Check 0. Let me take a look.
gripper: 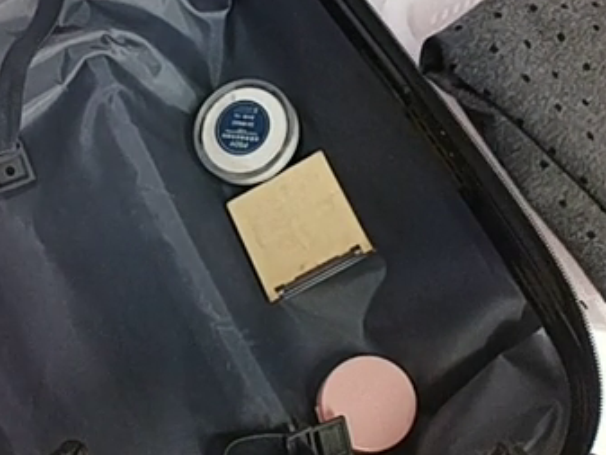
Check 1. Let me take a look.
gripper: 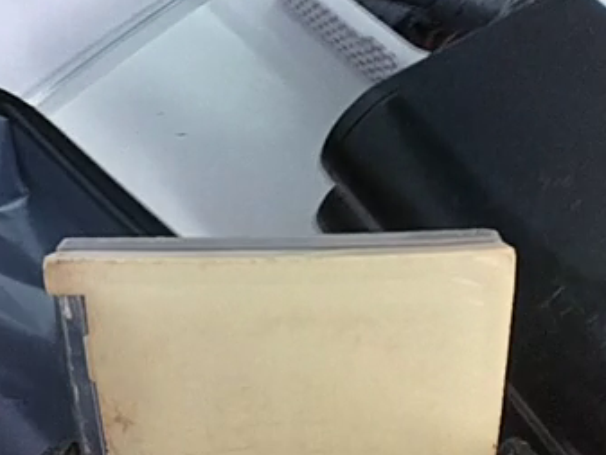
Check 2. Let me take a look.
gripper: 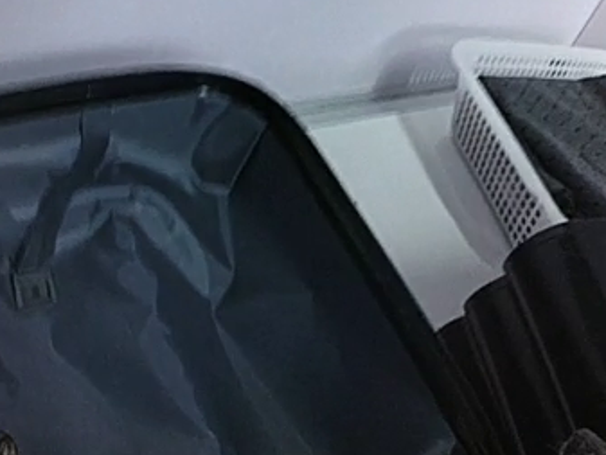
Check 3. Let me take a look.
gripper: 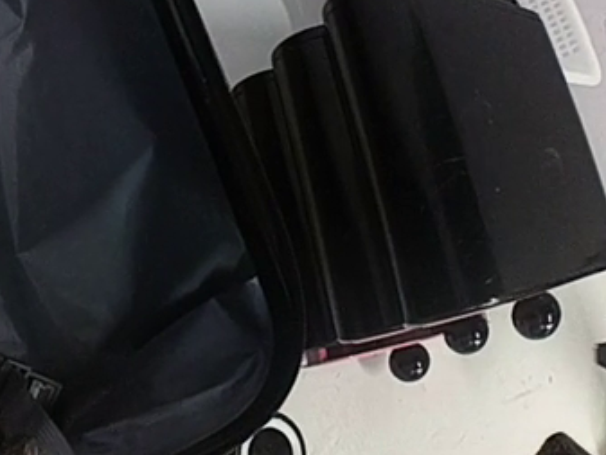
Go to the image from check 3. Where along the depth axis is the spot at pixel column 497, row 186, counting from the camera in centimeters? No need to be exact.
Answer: 31 centimeters
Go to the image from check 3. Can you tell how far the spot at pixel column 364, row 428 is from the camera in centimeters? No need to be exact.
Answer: 44 centimeters
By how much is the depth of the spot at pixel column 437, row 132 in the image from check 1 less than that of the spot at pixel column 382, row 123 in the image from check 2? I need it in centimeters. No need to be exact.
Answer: 42 centimeters
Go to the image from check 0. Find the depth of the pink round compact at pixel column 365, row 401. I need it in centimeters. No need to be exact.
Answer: 33 centimeters
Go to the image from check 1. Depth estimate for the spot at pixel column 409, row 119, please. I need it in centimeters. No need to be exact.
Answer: 25 centimeters
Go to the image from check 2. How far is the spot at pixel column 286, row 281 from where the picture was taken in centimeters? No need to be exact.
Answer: 47 centimeters
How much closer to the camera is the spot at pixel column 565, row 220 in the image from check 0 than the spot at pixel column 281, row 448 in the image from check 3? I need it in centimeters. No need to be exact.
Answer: 5 centimeters
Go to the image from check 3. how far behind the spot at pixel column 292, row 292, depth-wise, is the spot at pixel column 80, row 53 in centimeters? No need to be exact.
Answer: 5 centimeters
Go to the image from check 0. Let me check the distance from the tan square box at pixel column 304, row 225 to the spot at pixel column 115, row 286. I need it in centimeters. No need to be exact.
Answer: 12 centimeters
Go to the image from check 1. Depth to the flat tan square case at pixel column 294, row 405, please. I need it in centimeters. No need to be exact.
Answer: 8 centimeters
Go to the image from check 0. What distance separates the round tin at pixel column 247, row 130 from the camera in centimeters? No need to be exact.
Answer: 37 centimeters
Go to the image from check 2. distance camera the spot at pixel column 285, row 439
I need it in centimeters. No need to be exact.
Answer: 42 centimeters
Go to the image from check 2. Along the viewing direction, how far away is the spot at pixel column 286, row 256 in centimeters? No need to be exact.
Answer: 47 centimeters
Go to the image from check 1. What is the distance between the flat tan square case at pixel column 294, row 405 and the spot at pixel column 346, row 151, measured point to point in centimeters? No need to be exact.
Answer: 19 centimeters
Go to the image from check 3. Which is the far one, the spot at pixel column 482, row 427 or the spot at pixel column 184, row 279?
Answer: The spot at pixel column 482, row 427
